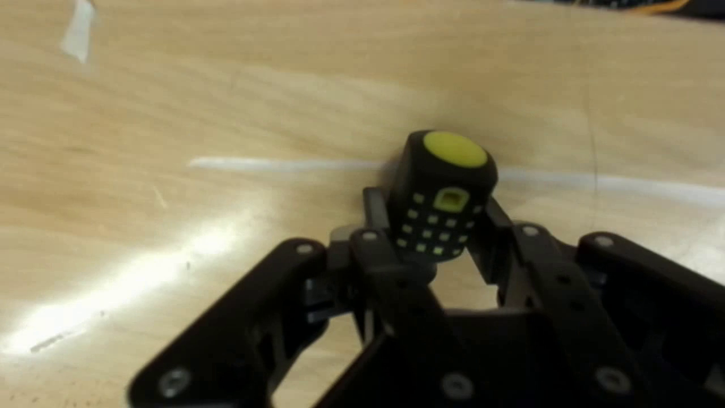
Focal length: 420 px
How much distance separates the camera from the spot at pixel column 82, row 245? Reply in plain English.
Looking through the camera, the spot at pixel column 82, row 245 is about 18.1 cm away.
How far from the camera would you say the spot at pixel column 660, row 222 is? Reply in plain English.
The range from the camera to the spot at pixel column 660, row 222 is 15.9 cm.
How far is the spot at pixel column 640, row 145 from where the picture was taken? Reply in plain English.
Along the camera's viewing axis, the spot at pixel column 640, row 145 is 14.8 cm out.
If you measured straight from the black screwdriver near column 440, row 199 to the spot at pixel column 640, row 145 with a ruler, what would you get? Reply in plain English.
The spot at pixel column 640, row 145 lies at a distance from the black screwdriver near column 440, row 199 of about 7.6 cm.
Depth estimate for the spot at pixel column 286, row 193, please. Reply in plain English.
The camera sees the spot at pixel column 286, row 193 at a depth of 16.5 cm.
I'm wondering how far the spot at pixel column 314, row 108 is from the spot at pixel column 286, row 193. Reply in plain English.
Measured in 3D, the distance from the spot at pixel column 286, row 193 to the spot at pixel column 314, row 108 is 3.6 cm.
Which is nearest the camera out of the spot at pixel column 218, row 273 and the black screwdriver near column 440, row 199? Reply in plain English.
Looking at the spot at pixel column 218, row 273 and the black screwdriver near column 440, row 199, the camera sits closer to the black screwdriver near column 440, row 199.
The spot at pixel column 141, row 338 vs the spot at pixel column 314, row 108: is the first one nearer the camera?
nope
